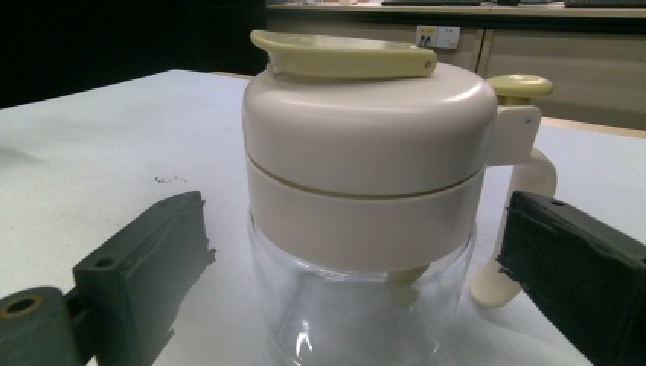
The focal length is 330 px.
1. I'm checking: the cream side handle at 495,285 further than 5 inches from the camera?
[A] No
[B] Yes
B
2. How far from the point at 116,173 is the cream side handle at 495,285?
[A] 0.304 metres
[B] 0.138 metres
A
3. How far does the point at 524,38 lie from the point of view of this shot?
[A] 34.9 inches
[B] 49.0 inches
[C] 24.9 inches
B
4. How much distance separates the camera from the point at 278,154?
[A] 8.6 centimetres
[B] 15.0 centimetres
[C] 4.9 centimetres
A
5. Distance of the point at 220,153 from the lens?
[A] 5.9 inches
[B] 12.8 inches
B
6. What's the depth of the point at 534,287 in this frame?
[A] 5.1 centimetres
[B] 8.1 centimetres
B
